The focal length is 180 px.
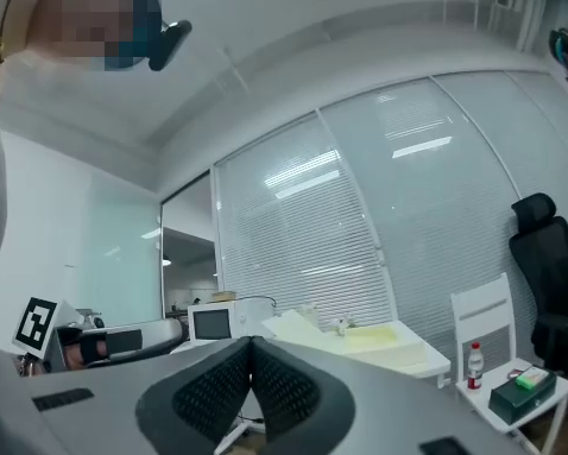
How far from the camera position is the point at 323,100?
1421 mm

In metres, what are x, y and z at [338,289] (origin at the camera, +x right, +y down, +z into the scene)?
(0.325, 0.357, 1.013)

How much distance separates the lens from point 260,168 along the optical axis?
1492mm

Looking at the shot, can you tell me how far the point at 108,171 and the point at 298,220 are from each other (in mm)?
2116

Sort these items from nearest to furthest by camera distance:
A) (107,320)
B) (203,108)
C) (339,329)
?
(339,329), (107,320), (203,108)

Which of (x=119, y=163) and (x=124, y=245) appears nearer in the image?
(x=124, y=245)

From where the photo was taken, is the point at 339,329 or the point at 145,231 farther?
the point at 145,231

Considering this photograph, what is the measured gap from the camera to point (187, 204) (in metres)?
1.954

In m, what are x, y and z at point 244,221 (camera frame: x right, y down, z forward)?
(-0.312, -0.050, 1.386)

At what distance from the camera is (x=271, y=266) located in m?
1.196

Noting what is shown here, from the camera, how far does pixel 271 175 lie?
142.6 centimetres

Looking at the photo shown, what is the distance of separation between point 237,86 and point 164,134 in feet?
3.945

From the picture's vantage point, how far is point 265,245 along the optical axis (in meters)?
1.261

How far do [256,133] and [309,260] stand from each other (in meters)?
1.242

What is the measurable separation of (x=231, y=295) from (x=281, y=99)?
1830 mm

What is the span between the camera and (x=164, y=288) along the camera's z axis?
160.5cm

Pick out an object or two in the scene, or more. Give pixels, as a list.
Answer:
- case (379, 341)
- black office chair (551, 288)

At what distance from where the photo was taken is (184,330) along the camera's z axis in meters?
0.150
